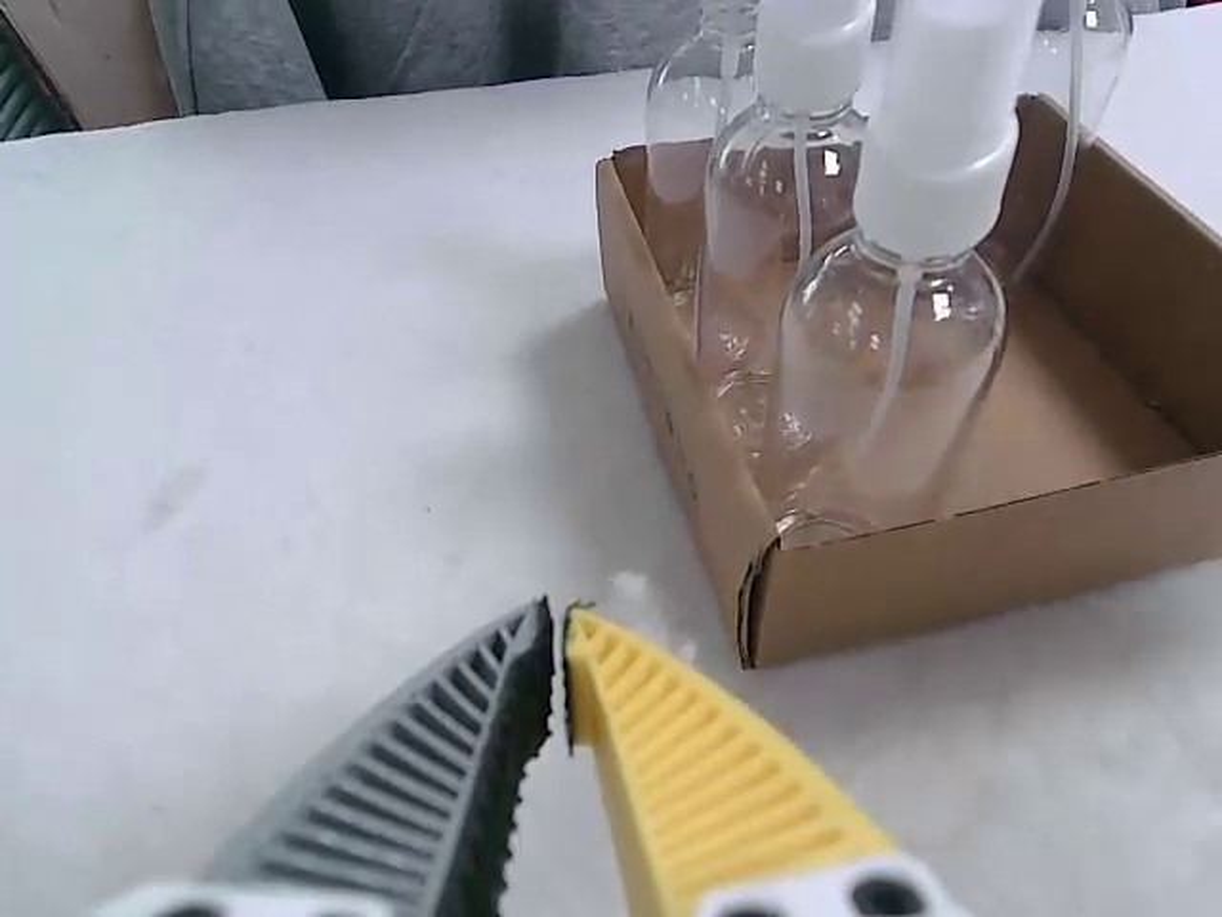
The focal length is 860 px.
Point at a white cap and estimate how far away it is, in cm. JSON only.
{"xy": [936, 134], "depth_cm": 12.7}
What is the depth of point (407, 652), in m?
0.228
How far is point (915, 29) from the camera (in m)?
0.117
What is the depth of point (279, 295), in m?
0.340
